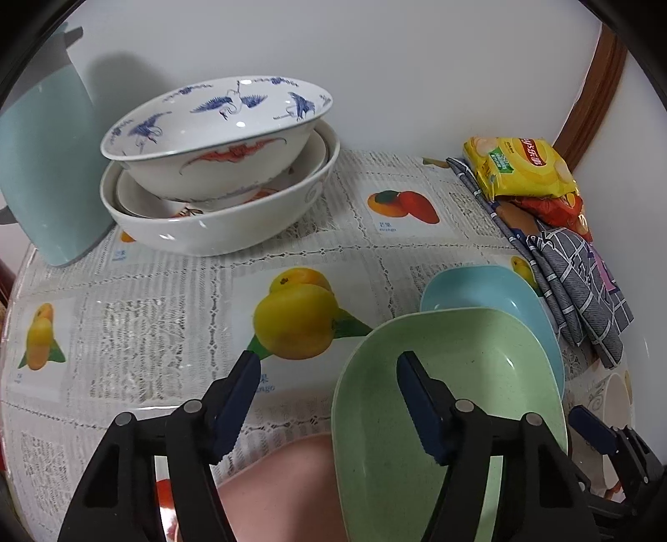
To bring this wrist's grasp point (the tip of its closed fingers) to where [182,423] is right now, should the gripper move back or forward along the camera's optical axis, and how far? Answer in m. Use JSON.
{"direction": "back", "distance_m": 0.069}

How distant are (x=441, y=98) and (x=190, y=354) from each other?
0.42 meters

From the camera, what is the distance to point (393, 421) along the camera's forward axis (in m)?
0.11

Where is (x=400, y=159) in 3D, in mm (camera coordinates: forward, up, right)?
(313, 181, 99)

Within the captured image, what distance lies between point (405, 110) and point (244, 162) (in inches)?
11.01

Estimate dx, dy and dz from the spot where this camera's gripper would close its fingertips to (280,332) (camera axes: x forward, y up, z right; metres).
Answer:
(0.025, 0.009, -0.030)

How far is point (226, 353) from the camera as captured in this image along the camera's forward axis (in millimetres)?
145

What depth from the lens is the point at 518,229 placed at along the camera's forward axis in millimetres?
258

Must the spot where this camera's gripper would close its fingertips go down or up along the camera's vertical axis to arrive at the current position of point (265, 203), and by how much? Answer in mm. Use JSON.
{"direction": "up", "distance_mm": 81}

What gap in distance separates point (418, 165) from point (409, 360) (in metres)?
0.31

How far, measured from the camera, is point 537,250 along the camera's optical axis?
22.4 centimetres

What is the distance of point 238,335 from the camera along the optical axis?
152mm

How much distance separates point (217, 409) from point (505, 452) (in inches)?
3.73

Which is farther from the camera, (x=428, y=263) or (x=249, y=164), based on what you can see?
(x=428, y=263)

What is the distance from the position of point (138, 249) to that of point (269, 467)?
0.646 ft

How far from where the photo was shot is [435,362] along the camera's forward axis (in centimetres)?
12.9

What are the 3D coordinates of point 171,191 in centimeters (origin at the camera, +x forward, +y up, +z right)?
(12.5, 5.9, -9.5)

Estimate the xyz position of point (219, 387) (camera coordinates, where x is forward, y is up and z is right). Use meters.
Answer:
(0.082, -0.035, -0.040)

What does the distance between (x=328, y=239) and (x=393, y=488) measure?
180mm

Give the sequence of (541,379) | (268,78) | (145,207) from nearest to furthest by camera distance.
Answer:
1. (541,379)
2. (145,207)
3. (268,78)

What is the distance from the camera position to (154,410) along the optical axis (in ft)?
0.39

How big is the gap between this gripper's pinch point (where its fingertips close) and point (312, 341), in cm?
2.8

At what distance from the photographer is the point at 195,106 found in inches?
7.13

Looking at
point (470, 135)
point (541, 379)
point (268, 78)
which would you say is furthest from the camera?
point (470, 135)

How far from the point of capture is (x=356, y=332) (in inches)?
6.55

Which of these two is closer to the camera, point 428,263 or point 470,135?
point 428,263

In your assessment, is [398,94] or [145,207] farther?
[398,94]
